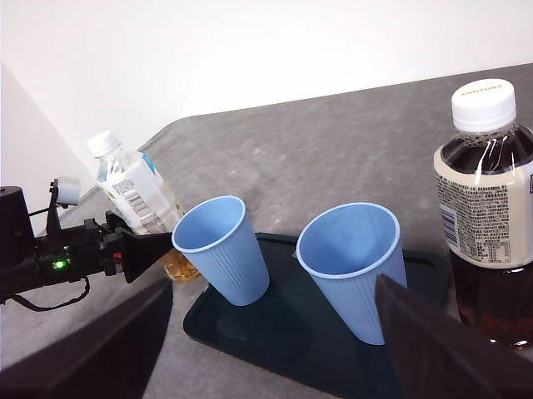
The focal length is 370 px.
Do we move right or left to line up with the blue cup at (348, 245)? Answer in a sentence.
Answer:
To reach the blue cup at (348, 245), the hand has to go right.
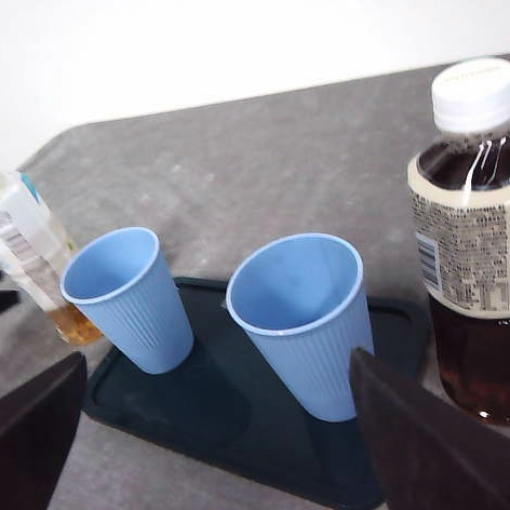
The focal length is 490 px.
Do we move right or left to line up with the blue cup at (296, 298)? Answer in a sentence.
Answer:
To reach the blue cup at (296, 298), the hand has to go right.
